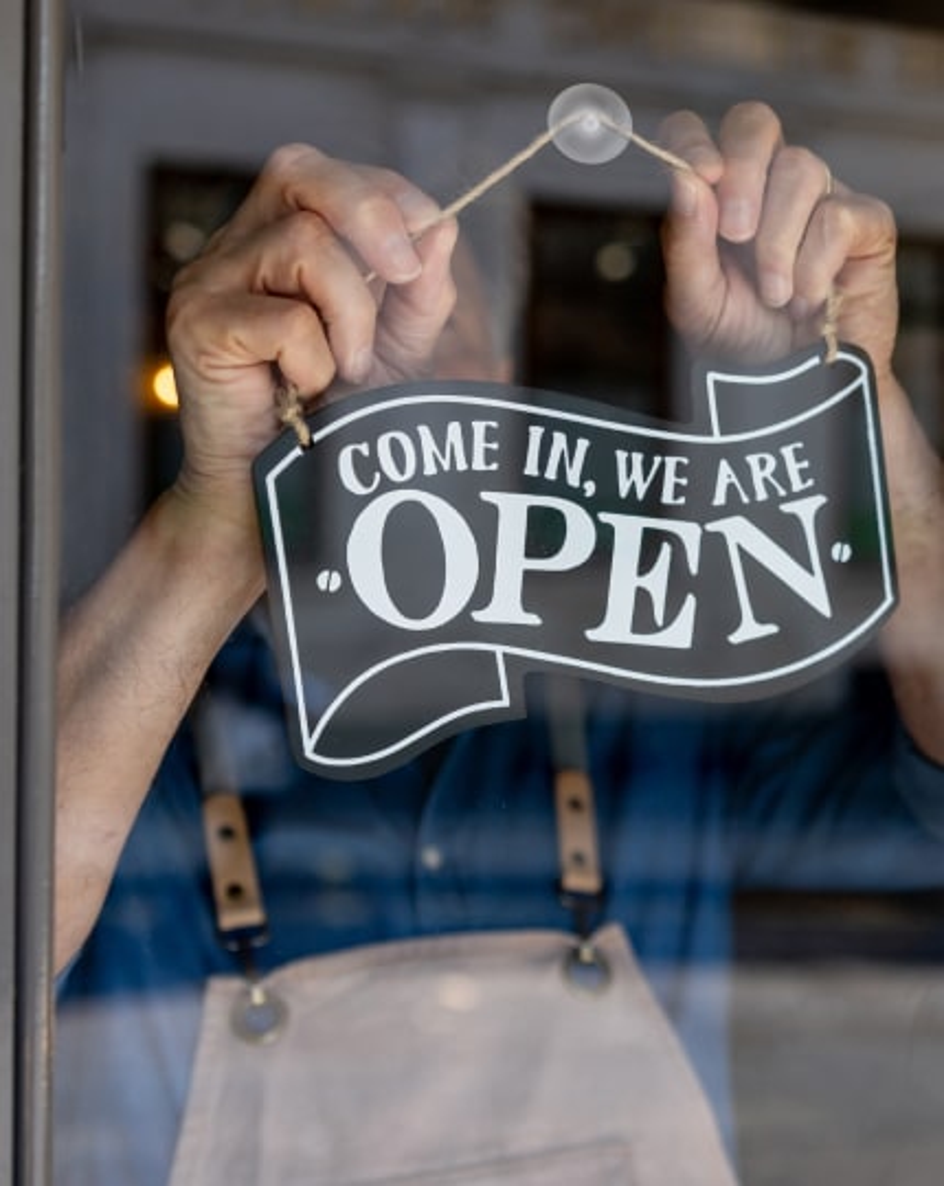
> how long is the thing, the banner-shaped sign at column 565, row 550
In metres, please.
0.289 metres or so.
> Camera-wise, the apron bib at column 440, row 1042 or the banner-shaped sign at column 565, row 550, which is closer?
That would be the banner-shaped sign.
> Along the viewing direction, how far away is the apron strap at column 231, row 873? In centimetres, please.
Looks like 138.3 centimetres.
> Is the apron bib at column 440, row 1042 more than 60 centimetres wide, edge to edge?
no
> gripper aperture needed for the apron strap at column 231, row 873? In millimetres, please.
21 millimetres or so.
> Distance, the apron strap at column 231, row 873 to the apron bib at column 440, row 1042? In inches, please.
I'd say 5.9 inches.
